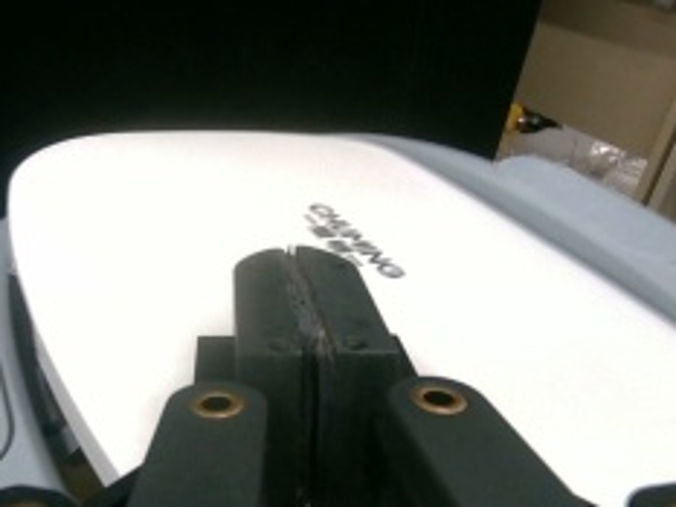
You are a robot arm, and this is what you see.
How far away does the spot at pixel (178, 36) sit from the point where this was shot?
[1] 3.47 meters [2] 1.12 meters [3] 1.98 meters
[2]
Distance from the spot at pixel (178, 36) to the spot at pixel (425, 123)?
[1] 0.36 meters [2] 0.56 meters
[2]
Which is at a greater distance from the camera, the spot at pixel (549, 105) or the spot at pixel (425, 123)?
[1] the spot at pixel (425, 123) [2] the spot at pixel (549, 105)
[2]
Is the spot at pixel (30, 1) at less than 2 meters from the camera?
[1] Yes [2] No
[1]
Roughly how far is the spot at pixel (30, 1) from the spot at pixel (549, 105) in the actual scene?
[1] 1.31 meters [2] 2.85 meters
[1]
